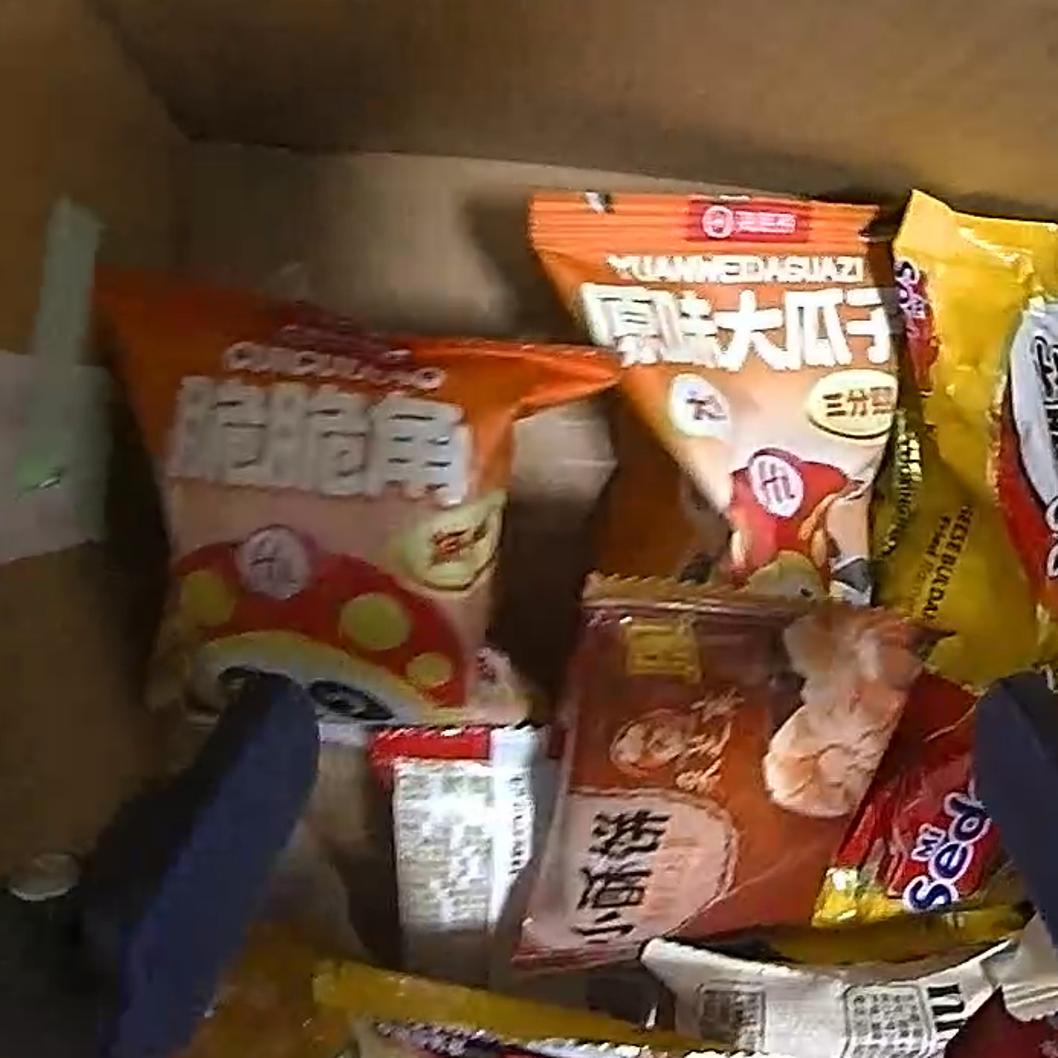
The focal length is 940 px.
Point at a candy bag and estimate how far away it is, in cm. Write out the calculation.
Position in the image: (738, 316)
Edges: (705, 553), (716, 197)
Apparent size = √((716 − 705)² + (553 − 197)²) = 356 px
Real size ≈ 6.1 cm
Distance from the camera = focal length × real size / apparent size = 940 × 6.1 / 356 = 16.1 cm
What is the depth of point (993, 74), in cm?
11.9
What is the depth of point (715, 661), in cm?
13.9
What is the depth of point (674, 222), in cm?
15.6
